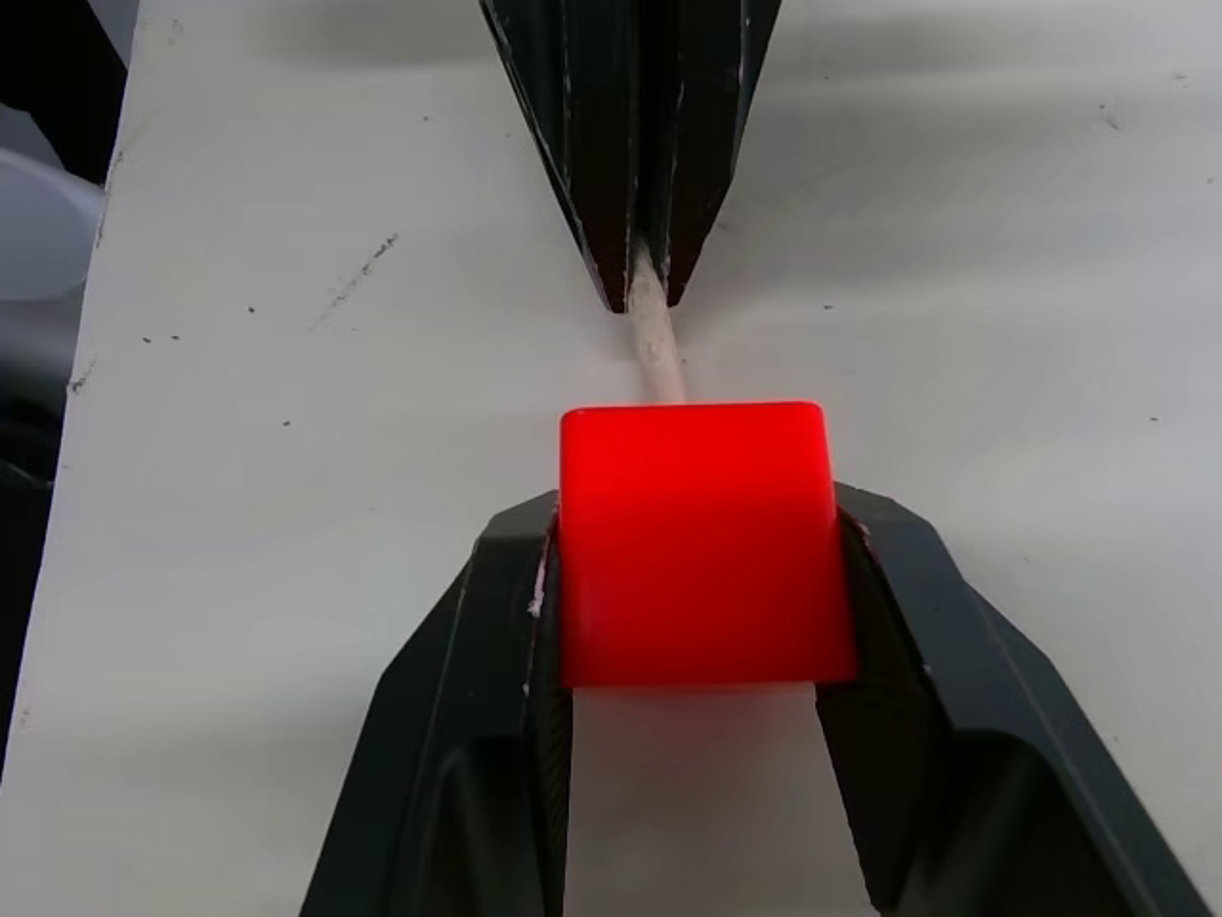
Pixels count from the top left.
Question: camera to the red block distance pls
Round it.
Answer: It's about 3 inches away.

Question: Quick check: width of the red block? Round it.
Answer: I'd estimate 1 inch.

